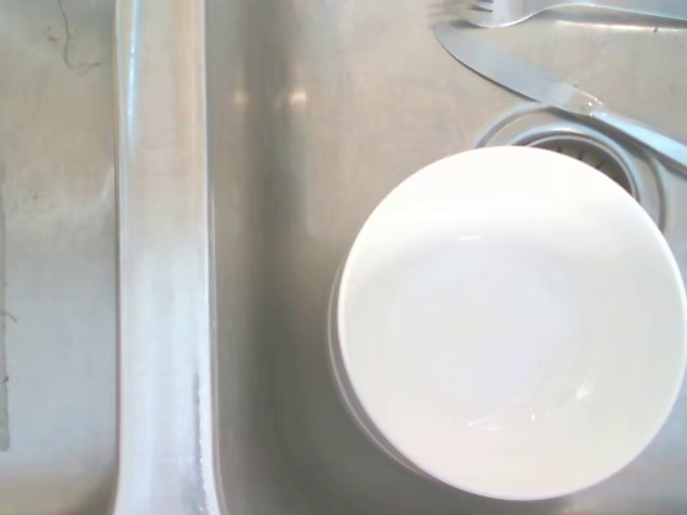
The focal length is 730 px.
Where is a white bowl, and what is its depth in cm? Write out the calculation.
Pixel: (510, 323)
Opposite edges: (510, 146), (510, 499)
Size in pixels = 499 - 146 = 353 px
Physical size ~ 14.7 cm
Depth = focal length * physical size / size in pixels = 730 * 14.7 / 353 = 30.4 cm
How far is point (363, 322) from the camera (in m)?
0.317
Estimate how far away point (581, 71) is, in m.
0.417
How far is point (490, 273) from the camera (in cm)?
33.0
